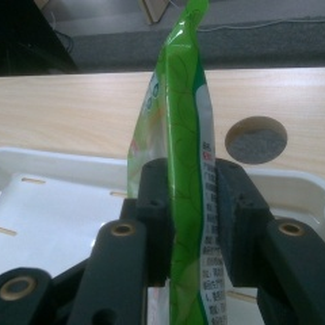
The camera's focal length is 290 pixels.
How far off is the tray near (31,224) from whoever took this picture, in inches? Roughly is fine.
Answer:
It's 11 in away.
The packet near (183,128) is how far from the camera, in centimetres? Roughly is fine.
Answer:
The packet near (183,128) sits about 9 cm away.
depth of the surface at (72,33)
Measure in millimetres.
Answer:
Approximately 1829 mm.
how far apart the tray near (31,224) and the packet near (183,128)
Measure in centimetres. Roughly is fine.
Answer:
That's roughly 23 cm.
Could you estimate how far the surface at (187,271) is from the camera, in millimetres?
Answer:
It's about 83 mm away.
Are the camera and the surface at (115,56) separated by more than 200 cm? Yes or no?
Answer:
no
